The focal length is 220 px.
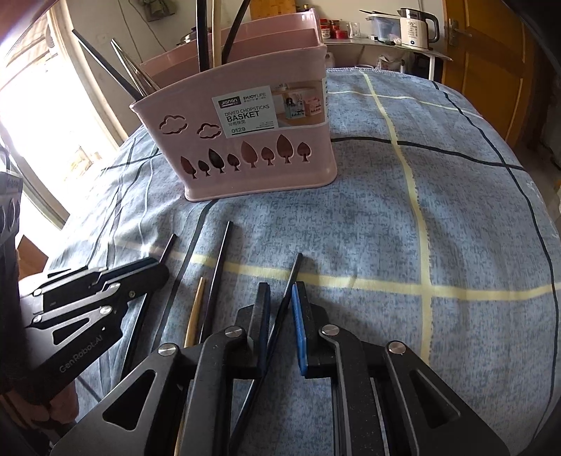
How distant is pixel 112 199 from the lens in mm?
243

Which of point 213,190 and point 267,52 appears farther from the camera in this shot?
point 213,190

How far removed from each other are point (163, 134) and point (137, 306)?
13.8cm

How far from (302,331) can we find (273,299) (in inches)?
1.88

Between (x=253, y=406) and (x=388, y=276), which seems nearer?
(x=253, y=406)

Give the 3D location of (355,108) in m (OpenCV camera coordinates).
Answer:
(0.101, -0.168, 0.238)

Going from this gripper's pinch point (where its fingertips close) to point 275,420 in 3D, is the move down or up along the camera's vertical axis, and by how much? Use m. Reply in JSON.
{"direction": "down", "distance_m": 0.064}

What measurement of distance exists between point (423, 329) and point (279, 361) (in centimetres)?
8.4

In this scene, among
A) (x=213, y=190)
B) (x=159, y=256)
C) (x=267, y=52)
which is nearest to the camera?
(x=267, y=52)

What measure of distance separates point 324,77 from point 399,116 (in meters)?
0.173

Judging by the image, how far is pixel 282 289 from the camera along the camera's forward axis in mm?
129

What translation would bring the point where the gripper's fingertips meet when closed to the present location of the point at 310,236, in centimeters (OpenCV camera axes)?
(2.0, -3.6, 1.6)

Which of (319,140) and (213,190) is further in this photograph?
(213,190)

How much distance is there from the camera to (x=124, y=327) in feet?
0.431

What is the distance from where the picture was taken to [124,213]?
0.691ft

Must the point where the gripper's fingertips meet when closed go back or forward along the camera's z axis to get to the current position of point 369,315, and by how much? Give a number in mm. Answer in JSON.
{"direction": "back", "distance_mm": 22}

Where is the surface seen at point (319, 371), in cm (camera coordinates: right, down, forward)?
(1.4, 4.9, 6.5)

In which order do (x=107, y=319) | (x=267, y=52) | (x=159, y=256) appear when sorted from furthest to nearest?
(x=159, y=256)
(x=267, y=52)
(x=107, y=319)

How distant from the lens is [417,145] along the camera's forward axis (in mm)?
177

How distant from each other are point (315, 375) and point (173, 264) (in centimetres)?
13.5

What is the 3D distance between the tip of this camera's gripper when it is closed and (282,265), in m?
0.020

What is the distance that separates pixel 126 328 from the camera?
13.1 centimetres

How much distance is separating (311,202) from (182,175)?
0.116m

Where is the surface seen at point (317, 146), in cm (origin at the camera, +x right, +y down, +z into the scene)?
(2.8, -6.5, 14.8)

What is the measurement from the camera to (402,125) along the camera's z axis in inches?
7.90

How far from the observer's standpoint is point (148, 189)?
0.735 ft

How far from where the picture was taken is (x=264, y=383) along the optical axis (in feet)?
0.324
